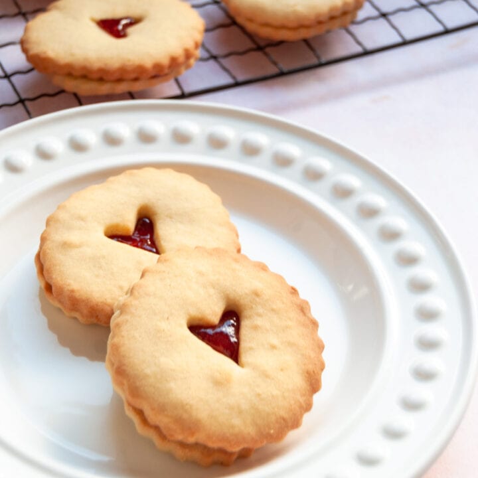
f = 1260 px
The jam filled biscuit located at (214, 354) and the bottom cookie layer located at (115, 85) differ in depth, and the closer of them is the jam filled biscuit.
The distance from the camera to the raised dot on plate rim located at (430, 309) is 39.1 cm.
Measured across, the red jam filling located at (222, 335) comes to 1.5 cm.
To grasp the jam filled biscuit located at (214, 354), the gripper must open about 6.2 cm.
